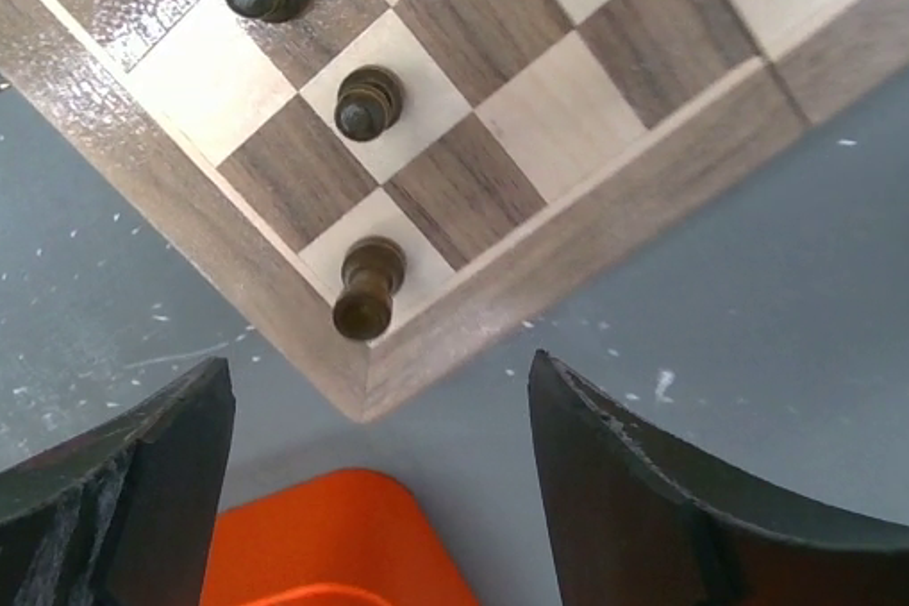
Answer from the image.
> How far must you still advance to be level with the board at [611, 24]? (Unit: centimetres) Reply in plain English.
In the pointing direction, the distance still to close between the jaws and the board is 6.5cm.
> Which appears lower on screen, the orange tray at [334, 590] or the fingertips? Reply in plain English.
The orange tray at [334, 590] is lower in the image.
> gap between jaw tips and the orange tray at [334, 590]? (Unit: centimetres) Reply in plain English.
The Euclidean distance from the gripper fingertips to the orange tray is 8.7cm.
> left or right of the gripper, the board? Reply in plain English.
From the hand's current position, the board is to the right.
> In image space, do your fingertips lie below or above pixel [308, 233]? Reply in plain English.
The fingertips appear below pixel [308, 233] in the shot.
